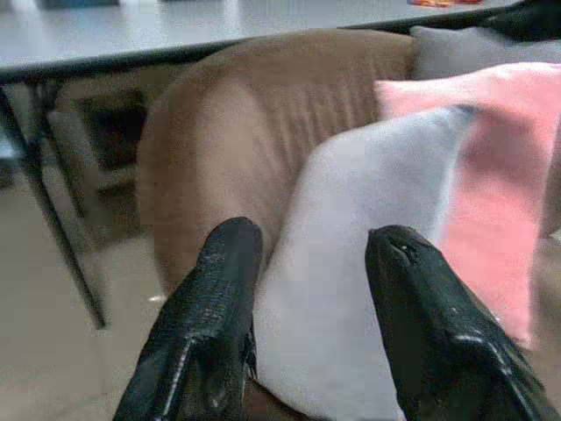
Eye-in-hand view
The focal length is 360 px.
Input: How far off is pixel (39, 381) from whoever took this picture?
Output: Looks like 34.3 in.
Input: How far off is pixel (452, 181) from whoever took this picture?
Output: Looks like 18.6 in.
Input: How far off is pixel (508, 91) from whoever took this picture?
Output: Looks like 19.2 in.
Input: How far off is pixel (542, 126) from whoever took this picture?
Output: Looks like 19.0 in.
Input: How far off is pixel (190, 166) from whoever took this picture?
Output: Looks like 19.4 in.
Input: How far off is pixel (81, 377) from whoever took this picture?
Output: Looks like 34.6 in.
